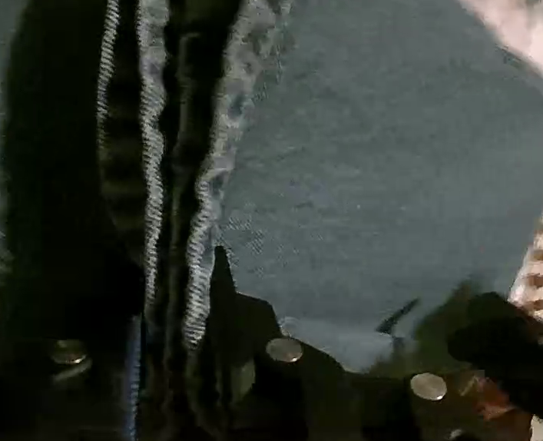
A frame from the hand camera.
Q1. In this image, is the surface at (5, 41) over 200 millimetres away from the camera?
A. No
B. Yes
A1. A. No

Q2. Check: the surface at (272, 169) nearer than 70 millimetres to camera?
A. Yes
B. No
A2. B. No

Q3. Camera-to-surface at (256, 184) range?
A. 289 millimetres
B. 154 millimetres
C. 44 millimetres
D. 82 millimetres
A3. B. 154 millimetres

Q4. Say the depth of the surface at (352, 97).
A. 86 millimetres
B. 166 millimetres
C. 44 millimetres
A4. B. 166 millimetres

Q5. Would you say the surface at (83, 75) is behind the surface at (361, 314), depth-wise, from the camera's view?
A. Yes
B. No
A5. B. No

Q6. What distance is the surface at (402, 185) from the camera at?
A. 415 millimetres
B. 192 millimetres
C. 89 millimetres
A6. B. 192 millimetres

